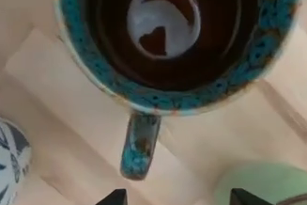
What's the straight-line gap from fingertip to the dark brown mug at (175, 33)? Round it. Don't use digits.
Fifteen centimetres
